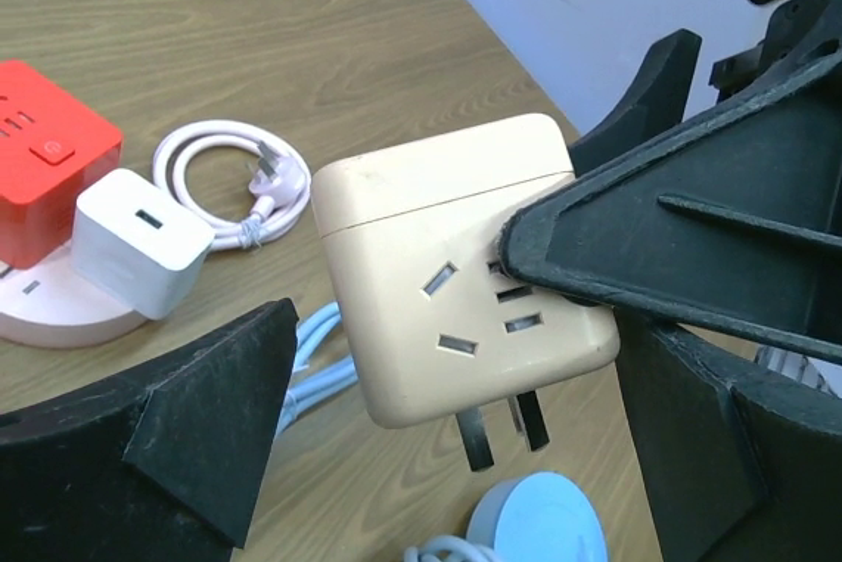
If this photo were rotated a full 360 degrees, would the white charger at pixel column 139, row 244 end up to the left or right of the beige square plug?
left

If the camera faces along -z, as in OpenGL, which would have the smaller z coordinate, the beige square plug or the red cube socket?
the red cube socket

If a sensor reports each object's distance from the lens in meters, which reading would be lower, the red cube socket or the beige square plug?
the beige square plug

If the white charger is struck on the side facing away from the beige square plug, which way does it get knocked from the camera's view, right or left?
right

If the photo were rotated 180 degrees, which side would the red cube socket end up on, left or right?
right

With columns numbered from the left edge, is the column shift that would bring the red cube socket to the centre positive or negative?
positive

